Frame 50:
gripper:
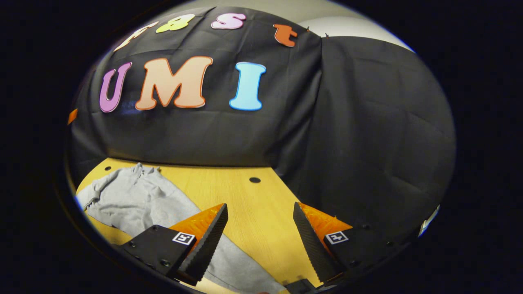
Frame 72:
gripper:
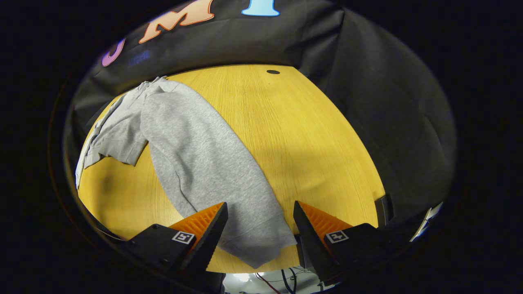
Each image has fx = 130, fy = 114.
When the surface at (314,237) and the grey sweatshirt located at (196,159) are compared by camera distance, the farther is the grey sweatshirt located at (196,159).
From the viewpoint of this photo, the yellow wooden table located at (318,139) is 242 millimetres away.
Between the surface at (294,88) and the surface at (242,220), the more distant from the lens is the surface at (294,88).
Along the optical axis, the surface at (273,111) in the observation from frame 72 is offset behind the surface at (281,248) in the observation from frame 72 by 161 millimetres.
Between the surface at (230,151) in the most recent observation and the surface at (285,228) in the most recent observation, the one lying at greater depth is the surface at (230,151) in the most recent observation.
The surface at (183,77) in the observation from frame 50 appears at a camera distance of 451 millimetres.
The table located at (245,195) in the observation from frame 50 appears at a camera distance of 478 millimetres.
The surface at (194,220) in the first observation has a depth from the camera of 95 millimetres.
